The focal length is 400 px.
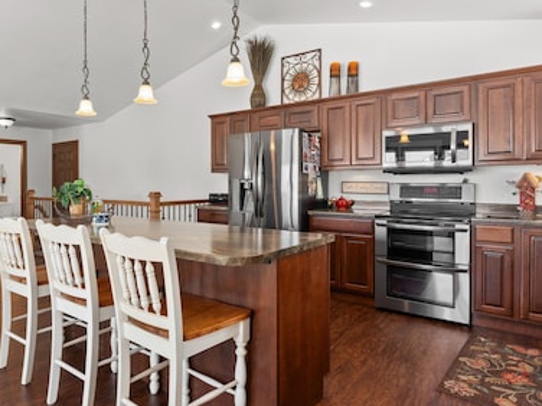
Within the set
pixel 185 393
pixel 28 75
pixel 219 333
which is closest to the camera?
pixel 219 333

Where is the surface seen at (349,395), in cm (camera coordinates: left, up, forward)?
(-43, -110, 245)

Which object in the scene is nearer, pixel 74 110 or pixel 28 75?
pixel 28 75

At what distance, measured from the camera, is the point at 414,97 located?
13.9 ft

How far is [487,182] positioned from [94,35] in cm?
469

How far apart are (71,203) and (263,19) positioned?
3.48 m

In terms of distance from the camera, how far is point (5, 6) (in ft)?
12.2

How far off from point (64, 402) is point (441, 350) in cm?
258

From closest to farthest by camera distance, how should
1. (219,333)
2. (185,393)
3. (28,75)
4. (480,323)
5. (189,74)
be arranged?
(219,333) → (185,393) → (480,323) → (28,75) → (189,74)

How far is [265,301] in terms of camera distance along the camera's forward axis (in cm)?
193

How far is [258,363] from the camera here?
197 cm

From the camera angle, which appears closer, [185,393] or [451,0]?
[185,393]

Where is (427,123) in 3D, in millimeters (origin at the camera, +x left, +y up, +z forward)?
(-1502, 802, 4193)

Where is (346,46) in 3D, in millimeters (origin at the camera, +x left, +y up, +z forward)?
(-878, 1900, 4943)

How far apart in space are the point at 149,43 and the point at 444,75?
361 cm

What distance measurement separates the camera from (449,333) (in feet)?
11.6

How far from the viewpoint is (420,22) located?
14.9 ft

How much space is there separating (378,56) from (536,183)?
2.06 m

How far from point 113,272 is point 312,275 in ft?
3.39

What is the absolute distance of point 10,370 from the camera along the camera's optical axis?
2.47 meters

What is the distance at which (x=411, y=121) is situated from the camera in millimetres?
4270

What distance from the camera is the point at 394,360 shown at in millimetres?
2953

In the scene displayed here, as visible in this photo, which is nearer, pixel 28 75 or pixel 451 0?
pixel 451 0
